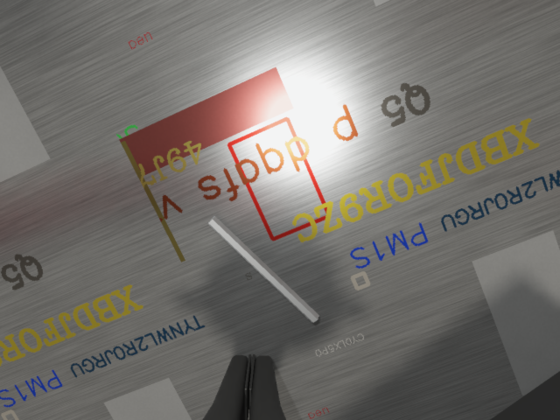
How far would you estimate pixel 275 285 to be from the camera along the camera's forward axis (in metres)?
0.178

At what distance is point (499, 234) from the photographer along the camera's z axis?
6.82 inches

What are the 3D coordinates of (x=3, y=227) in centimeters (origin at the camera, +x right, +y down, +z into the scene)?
(-10.1, 0.6, 18.1)

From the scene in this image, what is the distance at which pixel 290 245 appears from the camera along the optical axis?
0.178 meters

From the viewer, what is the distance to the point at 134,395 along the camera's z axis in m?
0.195

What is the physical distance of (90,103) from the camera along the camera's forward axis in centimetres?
16.9

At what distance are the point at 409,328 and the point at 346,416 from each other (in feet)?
0.144

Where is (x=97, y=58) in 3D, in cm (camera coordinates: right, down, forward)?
(-6.1, -5.1, 16.6)

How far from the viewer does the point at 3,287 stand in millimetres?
187

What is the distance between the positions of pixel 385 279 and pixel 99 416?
0.412 ft

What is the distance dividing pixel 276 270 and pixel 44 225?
86 mm

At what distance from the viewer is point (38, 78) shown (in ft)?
0.551

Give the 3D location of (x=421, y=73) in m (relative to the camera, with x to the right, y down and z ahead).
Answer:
(0.046, -0.045, 0.162)

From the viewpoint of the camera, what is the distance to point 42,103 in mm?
170

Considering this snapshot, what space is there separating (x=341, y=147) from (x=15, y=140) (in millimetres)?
114

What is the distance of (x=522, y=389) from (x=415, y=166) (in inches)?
3.78

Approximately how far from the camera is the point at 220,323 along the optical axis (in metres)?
0.186
